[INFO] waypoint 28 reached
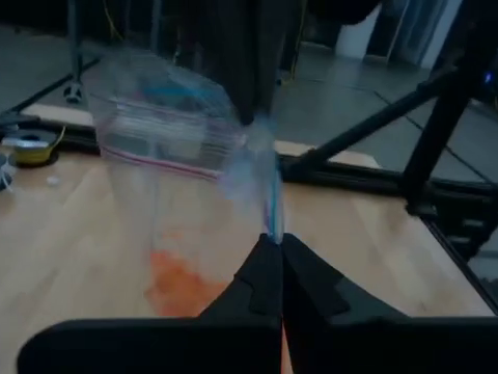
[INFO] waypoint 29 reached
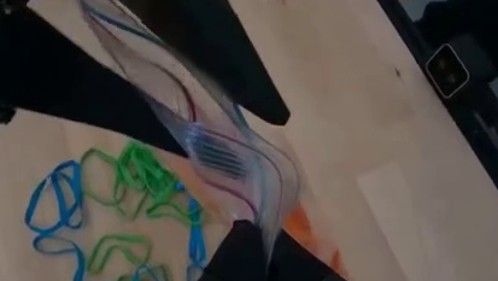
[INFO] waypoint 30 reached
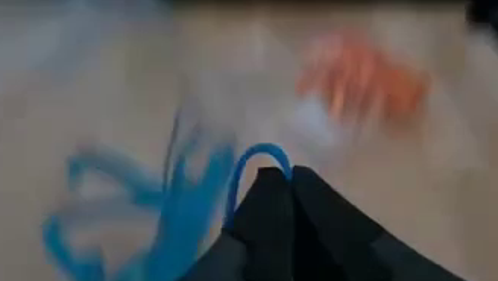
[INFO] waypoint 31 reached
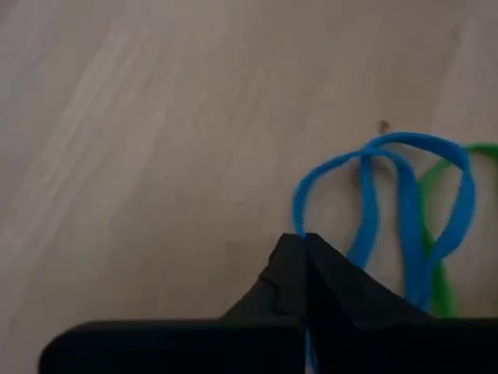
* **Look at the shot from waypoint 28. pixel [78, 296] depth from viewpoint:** 12.8in.
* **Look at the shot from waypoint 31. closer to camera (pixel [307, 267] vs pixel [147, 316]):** Pixel [307, 267].
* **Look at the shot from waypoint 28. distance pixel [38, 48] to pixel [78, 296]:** 165.5in.
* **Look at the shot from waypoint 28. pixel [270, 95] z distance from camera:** 6.1in.
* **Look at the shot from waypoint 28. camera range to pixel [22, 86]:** 103.5in.
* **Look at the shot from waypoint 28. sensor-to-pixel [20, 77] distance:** 110.0in.
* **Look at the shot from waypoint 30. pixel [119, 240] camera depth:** 12.7in.
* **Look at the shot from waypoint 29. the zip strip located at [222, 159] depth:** 4.3in.
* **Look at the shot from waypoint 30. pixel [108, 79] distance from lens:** 17.2in.
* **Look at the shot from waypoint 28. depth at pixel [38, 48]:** 141.8in.
